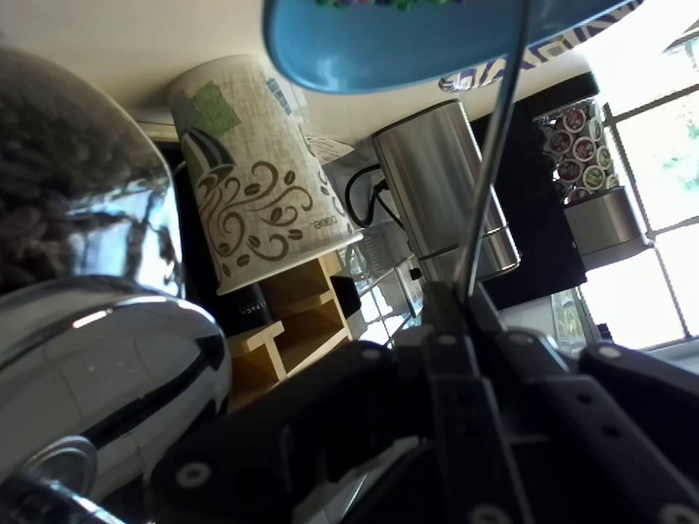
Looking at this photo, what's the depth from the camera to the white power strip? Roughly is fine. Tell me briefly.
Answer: I don't see a white power strip.
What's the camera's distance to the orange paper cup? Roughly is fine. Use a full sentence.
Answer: No orange paper cup in view, so I can't say.
